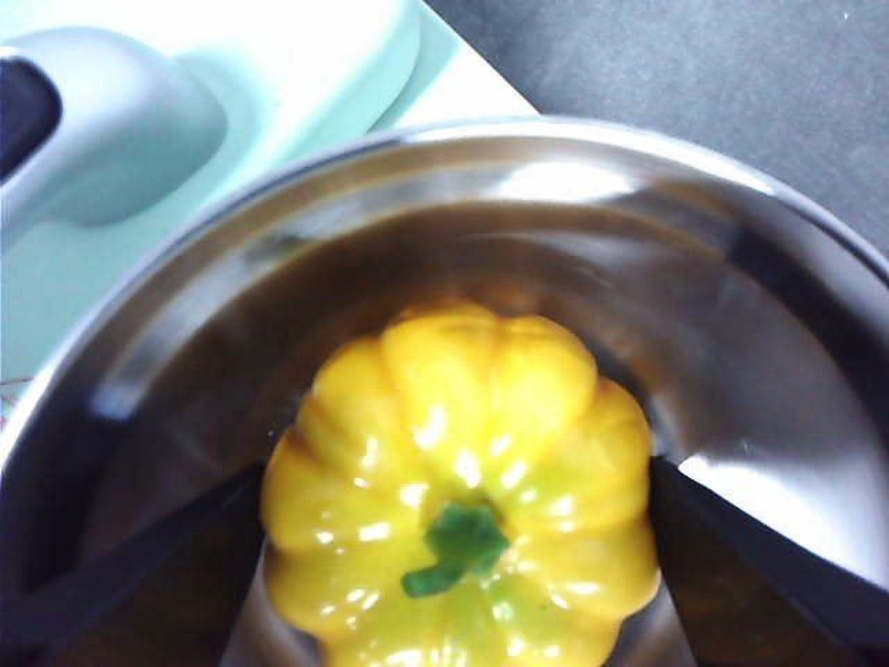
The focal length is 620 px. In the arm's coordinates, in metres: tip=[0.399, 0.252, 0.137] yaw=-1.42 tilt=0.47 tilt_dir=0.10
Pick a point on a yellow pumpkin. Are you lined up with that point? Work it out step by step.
Yellow pumpkin: at (457, 431)
Spot straight below the gripper: (460, 481)
Error right in the picture ≈ -0.002 m
Error up in the picture ≈ 0.011 m
Picture right, in the arm's axes = (cos(yaw), sin(yaw)) = (cos(-1.42), sin(-1.42)) = (0.150, -0.989)
Picture up, in the arm's axes = (-sin(yaw), cos(yaw)) = (0.989, 0.150)
Move = error right * picture right + error up * picture up = -0.002 * (0.150, -0.989) + 0.011 * (0.989, 0.150) = (0.011, 0.004) m
Target = tip + move = (0.399, 0.252) + (0.011, 0.004) = (0.410, 0.256) m
Length of the move = sqrt(0.011^2 + 0.004^2) = 0.012 m
Lined up (within 0.02 m)? 0.012 < 0.02, so yes
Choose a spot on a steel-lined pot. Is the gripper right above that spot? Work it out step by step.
Steel-lined pot: at (417, 209)
Spot straight below the gripper: (460, 481)
Error right in the picture ≈ -0.009 m
Error up in the picture ≈ 0.046 m
Picture right, in the arm's axes = (cos(yaw), sin(yaw)) = (cos(-1.42), sin(-1.42)) = (0.150, -0.989)
Picture up, in the arm's axes = (-sin(yaw), cos(yaw)) = (0.989, 0.150)
Move = error right * picture right + error up * picture up = -0.009 * (0.150, -0.989) + 0.046 * (0.989, 0.150) = (0.044, 0.016) m
Target = tip + move = (0.399, 0.252) + (0.044, 0.016) = (0.443, 0.268) m
Length of the move = sqrt(0.044^2 + 0.016^2) = 0.047 m
Lined up (within 0.02 m)? 0.047 >= 0.02, so no
